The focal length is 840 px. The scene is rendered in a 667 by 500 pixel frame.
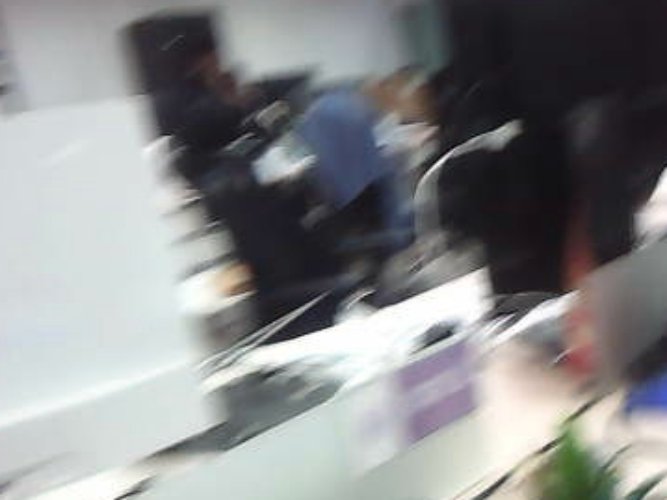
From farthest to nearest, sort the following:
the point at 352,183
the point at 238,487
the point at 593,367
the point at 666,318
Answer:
the point at 352,183 → the point at 666,318 → the point at 593,367 → the point at 238,487

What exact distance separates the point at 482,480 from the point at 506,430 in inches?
4.91

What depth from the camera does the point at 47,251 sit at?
0.744 m

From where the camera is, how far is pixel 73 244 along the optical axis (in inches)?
29.66

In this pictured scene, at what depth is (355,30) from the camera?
6942 mm

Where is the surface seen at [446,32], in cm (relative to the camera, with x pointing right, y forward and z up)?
(15.2, 113.7, 29.1)

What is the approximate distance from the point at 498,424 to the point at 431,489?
0.203 m

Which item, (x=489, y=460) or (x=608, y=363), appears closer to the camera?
(x=489, y=460)

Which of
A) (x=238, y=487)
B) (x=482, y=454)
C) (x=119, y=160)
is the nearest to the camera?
(x=238, y=487)

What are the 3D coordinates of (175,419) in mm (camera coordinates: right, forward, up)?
(-149, 810, -161)

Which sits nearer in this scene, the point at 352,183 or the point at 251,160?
the point at 251,160

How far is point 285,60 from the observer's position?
7007mm

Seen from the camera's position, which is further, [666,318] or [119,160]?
[666,318]

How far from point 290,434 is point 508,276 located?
57.0cm

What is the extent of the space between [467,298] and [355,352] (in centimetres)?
24.9

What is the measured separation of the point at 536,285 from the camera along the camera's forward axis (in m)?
1.215

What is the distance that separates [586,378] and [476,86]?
42.2 centimetres

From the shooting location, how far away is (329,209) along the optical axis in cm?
373.5

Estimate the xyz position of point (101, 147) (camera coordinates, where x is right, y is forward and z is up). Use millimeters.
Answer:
(-199, 757, 88)

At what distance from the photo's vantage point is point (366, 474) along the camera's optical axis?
78.3cm

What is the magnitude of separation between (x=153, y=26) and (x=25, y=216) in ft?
21.489

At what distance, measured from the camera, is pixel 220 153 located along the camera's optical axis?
2487 mm

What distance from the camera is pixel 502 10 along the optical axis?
1.147m
